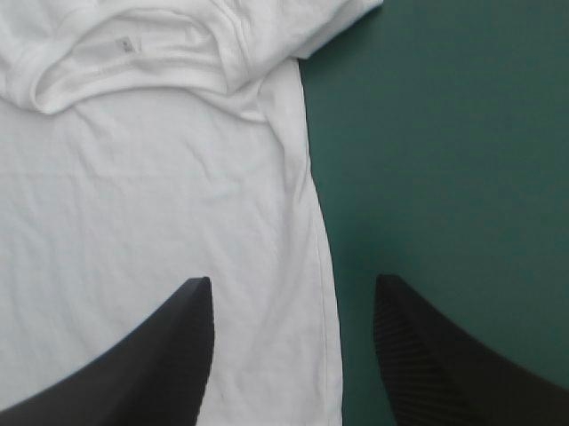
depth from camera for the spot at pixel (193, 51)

36.0 cm.

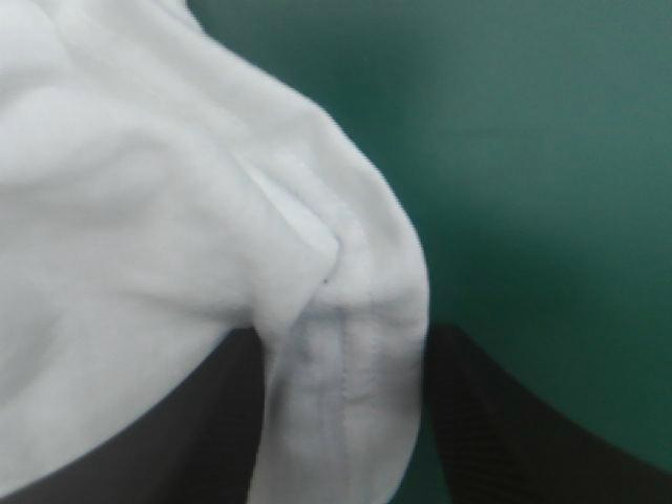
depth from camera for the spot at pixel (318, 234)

11.2 cm.

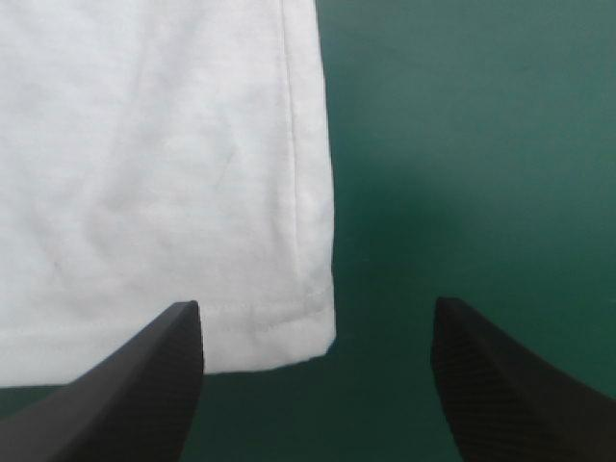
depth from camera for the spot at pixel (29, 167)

14.4 cm.

